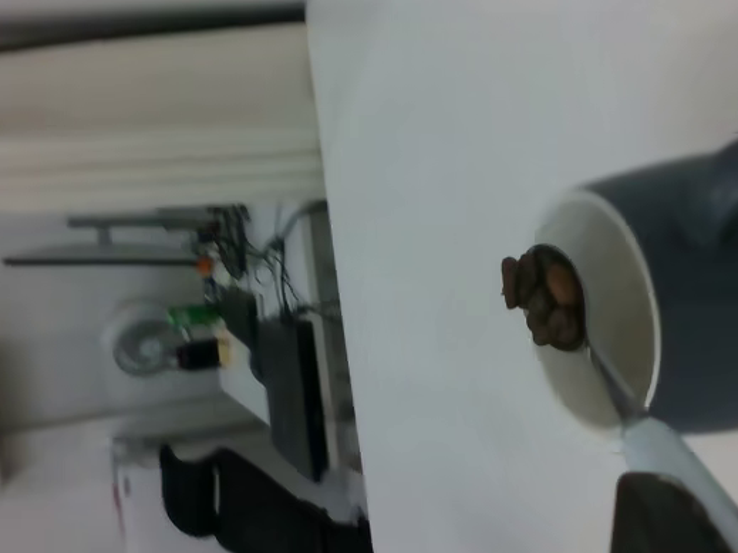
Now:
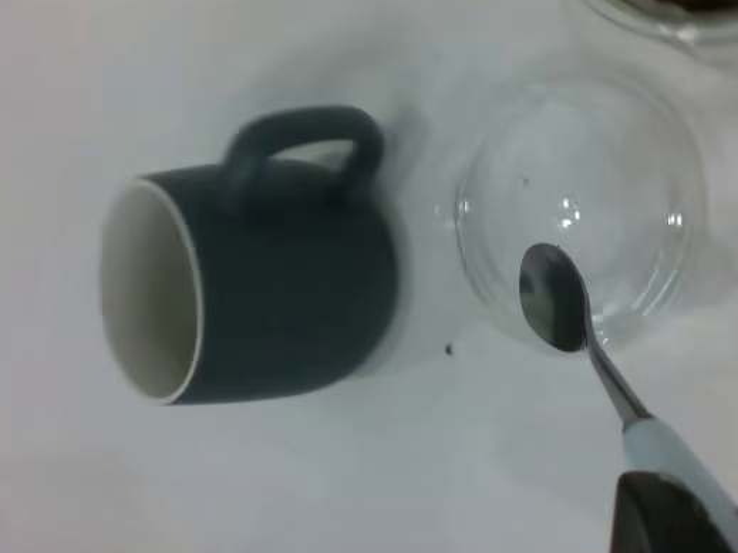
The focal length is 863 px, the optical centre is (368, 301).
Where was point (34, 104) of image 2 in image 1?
[437, 37]
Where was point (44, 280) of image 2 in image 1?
[439, 219]
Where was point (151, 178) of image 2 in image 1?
[593, 189]
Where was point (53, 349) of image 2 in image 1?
[445, 288]
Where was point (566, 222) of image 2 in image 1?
out of view
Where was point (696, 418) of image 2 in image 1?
out of view
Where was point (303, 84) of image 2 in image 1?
out of view
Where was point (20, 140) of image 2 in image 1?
[420, 73]
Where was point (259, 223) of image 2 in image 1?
[733, 252]
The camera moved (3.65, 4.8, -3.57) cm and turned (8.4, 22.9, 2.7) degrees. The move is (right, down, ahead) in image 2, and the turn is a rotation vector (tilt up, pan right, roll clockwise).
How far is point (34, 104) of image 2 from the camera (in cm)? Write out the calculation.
In image 1: (437, 37)
Lens distortion: small
Without the rotation = (437, 37) rotated by (-8.4, -22.9, -2.7) degrees = (75, 167)
Parallax in y = 167 - 104 = 63 px
Pixels from centre = 167 - 301 = -134 px
Depth = (focal length * move down - pixels from centre * move ahead) / parallax = (863 * 4.8 - (-134) * (-3.57)) / 63 = (4142.4 - 478.38) / 63 = 3664.02 / 63 = 58.2 cm
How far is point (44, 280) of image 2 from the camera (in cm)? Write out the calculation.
In image 1: (439, 219)
Lens distortion: small
Without the rotation = (439, 219) rotated by (-8.4, -22.9, -2.7) degrees = (83, 352)
Parallax in y = 352 - 280 = 72 px
Pixels from centre = 352 - 301 = 51 px
Depth = (focal length * move down - pixels from centre * move ahead) / parallax = (863 * 4.8 - 51 * (-3.57)) / 72 = (4142.4 - (-182.07)) / 72 = 4324.47 / 72 = 60.1 cm
